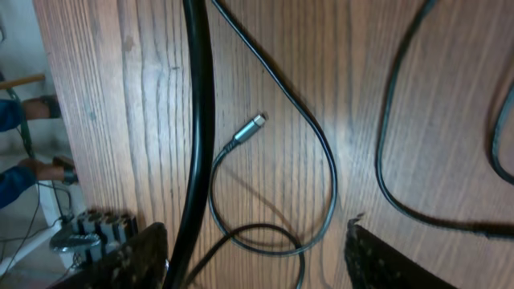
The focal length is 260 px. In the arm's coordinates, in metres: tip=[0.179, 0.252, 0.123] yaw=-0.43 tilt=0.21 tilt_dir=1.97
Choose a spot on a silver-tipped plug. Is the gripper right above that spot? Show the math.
Silver-tipped plug: pixel (252, 127)
Where the gripper would land: (280, 138)
Offset right in the picture ≈ -0.023 m
Offset up in the picture ≈ 0.008 m
Picture right, in the arm's axes = (cos(yaw), sin(yaw)) = (cos(-0.43), sin(-0.43)) = (0.909, -0.417)
Picture up, in the arm's axes = (-sin(yaw), cos(yaw)) = (0.417, 0.909)
Move = offset right * picture right + offset up * picture up = -0.023 * (0.909, -0.417) + 0.008 * (0.417, 0.909) = (-0.018, 0.017) m
Goal = tip + move = (0.179, 0.252) + (-0.018, 0.017) = (0.161, 0.269) m
Length of the move = sqrt((-0.018)^2 + 0.017^2) = 0.025 m
Lined up (within 0.02 m)? 0.025 >= 0.02, so no
